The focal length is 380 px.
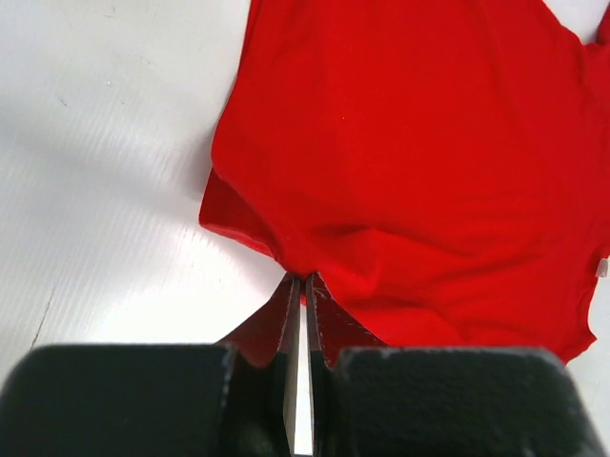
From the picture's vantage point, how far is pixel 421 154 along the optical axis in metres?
0.351

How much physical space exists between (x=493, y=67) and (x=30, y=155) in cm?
40.7

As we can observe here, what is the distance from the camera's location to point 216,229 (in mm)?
281

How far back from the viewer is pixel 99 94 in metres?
0.243

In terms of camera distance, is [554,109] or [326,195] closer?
[326,195]

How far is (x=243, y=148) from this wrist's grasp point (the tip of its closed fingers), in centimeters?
16.2

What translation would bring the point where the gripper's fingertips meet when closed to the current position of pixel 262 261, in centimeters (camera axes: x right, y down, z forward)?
(-2.9, 0.3, 16.0)

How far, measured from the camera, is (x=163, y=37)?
253 mm

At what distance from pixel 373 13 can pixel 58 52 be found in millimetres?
235

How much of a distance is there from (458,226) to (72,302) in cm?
34.7

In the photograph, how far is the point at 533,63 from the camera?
0.394 metres

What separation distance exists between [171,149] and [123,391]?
25.9 centimetres

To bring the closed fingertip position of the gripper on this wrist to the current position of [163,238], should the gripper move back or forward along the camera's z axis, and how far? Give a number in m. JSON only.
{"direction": "forward", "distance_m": 0.125}

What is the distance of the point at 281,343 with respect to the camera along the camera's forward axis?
78 mm

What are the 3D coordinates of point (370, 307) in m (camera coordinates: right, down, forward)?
(0.066, 0.066, 0.349)

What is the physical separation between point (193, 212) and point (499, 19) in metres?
0.353

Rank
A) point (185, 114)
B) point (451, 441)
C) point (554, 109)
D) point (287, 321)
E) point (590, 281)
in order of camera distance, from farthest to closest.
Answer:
point (590, 281)
point (554, 109)
point (185, 114)
point (287, 321)
point (451, 441)

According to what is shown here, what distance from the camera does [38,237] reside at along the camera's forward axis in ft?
0.794

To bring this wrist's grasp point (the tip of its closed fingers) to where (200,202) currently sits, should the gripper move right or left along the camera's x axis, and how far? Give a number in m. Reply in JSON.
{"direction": "left", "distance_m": 0.072}

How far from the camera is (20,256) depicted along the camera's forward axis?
0.787 feet

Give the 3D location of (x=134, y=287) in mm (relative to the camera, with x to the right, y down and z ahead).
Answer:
(-119, 36, 272)

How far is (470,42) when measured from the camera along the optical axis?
0.352 metres

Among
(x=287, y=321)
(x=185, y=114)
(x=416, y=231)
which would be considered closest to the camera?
(x=287, y=321)

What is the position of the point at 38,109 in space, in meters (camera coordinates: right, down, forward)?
(-0.161, -0.080, 0.231)

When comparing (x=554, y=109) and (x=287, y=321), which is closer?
(x=287, y=321)

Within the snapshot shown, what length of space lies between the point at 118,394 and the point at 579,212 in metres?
0.584

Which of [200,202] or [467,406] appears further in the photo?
[200,202]
